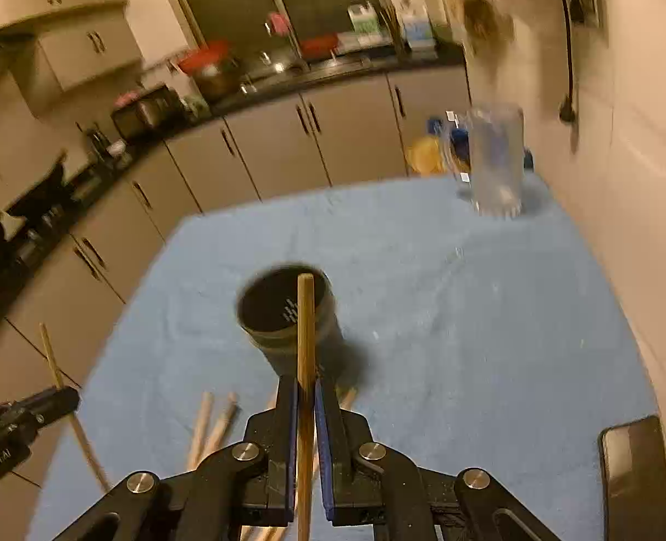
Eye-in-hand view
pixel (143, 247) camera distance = 1267 millimeters
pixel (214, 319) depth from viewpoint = 423 millimeters
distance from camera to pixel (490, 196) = 437 millimeters
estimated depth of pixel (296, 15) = 1512 millimeters
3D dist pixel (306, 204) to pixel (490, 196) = 310 millimeters
